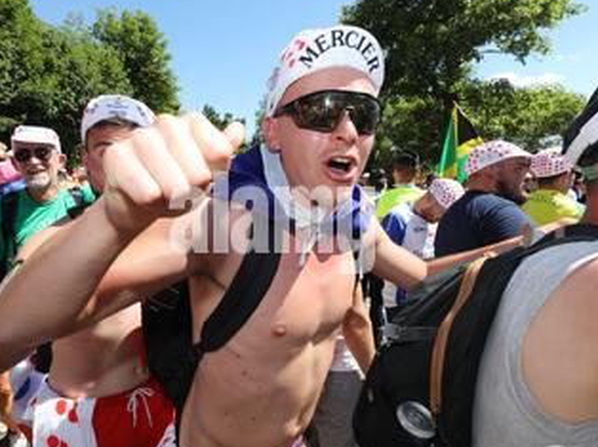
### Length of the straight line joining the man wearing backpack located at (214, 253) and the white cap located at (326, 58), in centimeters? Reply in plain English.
I'd say 42.0cm.

